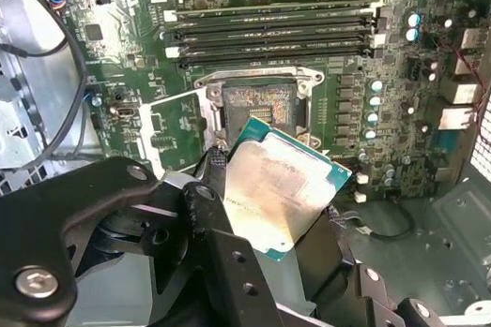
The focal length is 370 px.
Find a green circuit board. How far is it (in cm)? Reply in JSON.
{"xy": [332, 69], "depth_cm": 28.8}
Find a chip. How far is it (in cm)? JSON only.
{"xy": [92, 28], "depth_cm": 27.5}
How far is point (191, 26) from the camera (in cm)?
26.9
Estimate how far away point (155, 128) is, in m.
0.320
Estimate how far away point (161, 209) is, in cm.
10.5
